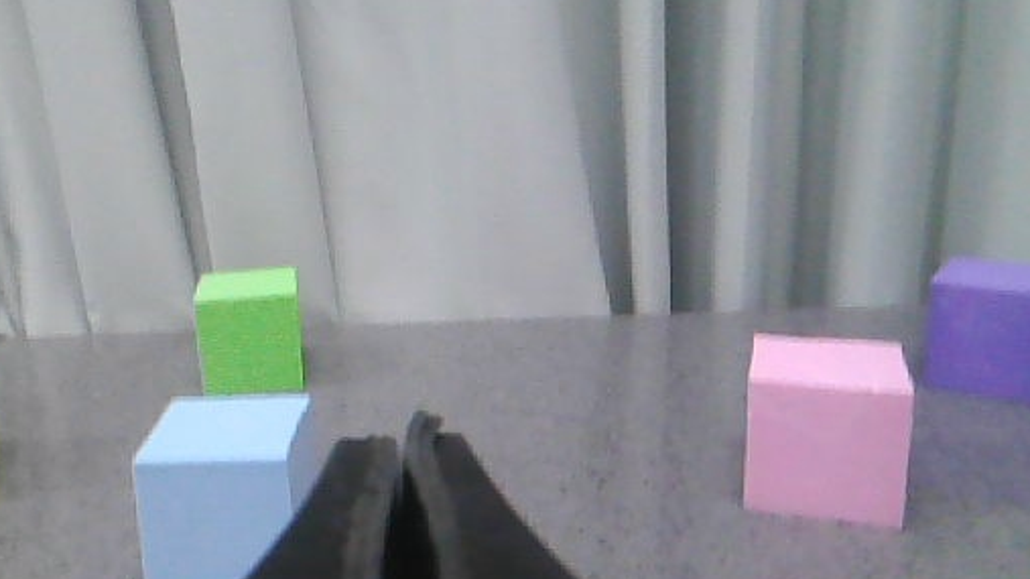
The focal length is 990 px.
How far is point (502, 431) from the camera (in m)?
0.531
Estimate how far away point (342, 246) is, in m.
0.732
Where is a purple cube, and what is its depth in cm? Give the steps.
Pixel: (986, 303)
Edges: (984, 396), (992, 262)
Size in the image = √((992 - 984)² + (396 - 262)²) = 134 px
True size ≈ 7.6 cm
Distance = focal length · true size / size in the image = 990 · 7.6 / 134 = 56.1 cm
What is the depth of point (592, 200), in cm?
71.7
